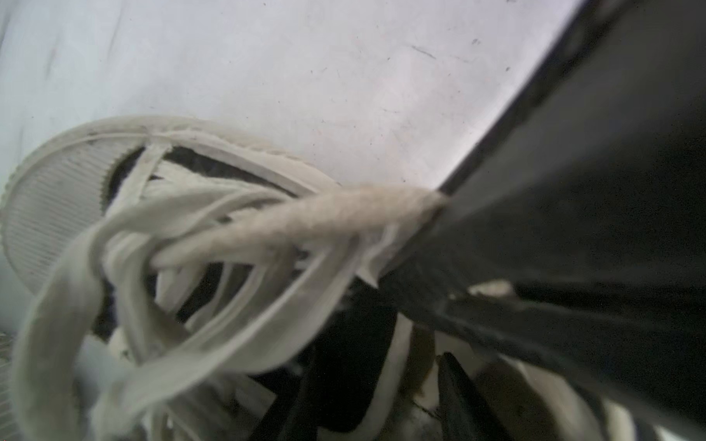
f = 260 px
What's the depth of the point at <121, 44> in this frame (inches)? Measured from the camera, the point at <121, 44> is 5.5in away.
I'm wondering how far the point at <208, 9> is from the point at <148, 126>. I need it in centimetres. As the crow flies, the point at <148, 126> to the point at <208, 9> is 8.7cm.
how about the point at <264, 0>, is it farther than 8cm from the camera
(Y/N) Y
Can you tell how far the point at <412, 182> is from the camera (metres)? Measured from the camera, the point at <412, 182> is 0.121m away.
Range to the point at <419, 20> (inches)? The point at <419, 20> is at a depth of 4.8in.
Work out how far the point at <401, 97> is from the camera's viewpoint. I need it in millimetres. Seen from the camera, the point at <401, 97> lies at a depth of 122mm.
